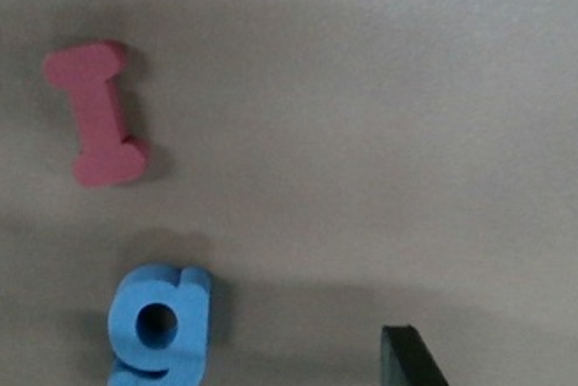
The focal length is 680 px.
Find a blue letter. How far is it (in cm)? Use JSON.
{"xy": [159, 309], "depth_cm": 16.8}
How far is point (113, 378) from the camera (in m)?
0.162
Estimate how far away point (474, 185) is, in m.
0.160
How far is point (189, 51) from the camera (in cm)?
15.6
